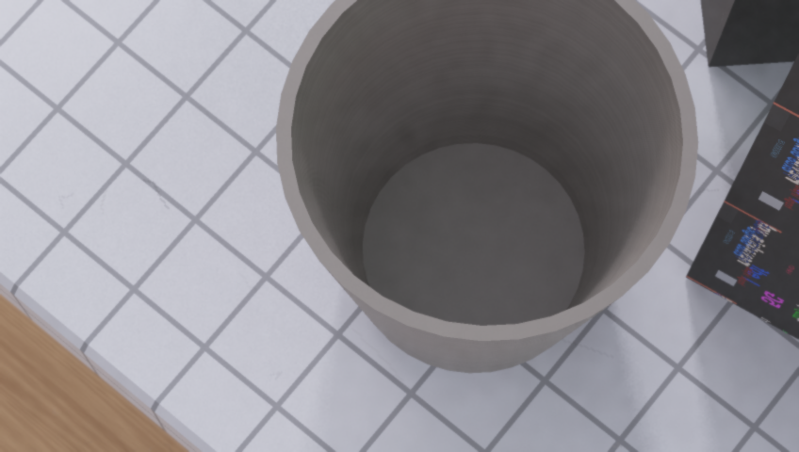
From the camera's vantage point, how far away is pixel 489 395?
1.577 ft

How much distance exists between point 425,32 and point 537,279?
0.240 ft

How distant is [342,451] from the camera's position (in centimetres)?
47.7

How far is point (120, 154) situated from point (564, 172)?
0.107 metres

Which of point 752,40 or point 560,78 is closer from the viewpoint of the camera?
point 560,78

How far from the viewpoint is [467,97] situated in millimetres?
472

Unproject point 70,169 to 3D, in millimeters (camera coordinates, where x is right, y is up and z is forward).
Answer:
(-79, 13, 496)

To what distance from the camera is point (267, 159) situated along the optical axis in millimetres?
497

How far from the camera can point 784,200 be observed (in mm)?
410

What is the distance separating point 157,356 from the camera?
1.586 feet

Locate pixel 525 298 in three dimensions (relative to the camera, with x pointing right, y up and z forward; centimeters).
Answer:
(2.9, -1.7, 48.3)

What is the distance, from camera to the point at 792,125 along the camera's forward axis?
37.5 centimetres

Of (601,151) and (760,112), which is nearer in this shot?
(601,151)

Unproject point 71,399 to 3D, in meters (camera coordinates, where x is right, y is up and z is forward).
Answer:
(-0.213, -0.113, 1.346)

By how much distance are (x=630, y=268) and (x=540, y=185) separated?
0.307 feet

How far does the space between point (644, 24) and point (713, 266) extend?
0.077m

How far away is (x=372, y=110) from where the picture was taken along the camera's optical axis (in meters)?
0.457

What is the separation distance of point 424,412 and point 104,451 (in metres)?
0.885

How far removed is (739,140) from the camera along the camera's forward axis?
0.498m

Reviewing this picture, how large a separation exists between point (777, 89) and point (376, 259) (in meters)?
0.106
